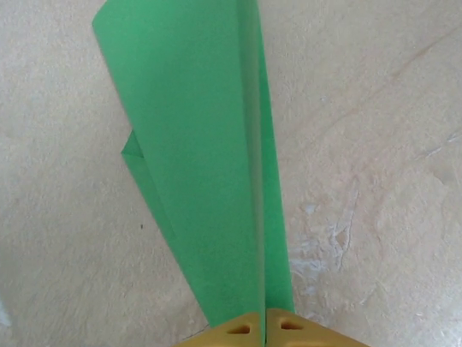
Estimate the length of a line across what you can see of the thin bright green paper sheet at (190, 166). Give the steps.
Actual span ≈ 5.2 cm
Edges: (133, 175), (275, 155)
Span in the image = √((275 − 133)² + (175 − 155)²) = 143 px
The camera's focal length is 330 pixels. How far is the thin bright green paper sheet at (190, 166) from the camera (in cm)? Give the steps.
Distance from the camera = focal length × actual span ÷ span in the image = 330 × 5.2 ÷ 143 = 12.0 cm
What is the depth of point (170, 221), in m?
0.112
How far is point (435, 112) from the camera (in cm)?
12.3
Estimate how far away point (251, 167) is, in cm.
11.6
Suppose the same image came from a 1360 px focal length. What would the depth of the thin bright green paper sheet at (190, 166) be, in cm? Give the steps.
Distance from the camera = focal length × actual span ÷ span in the image = 1360 × 5.2 ÷ 143 = 49.5 cm
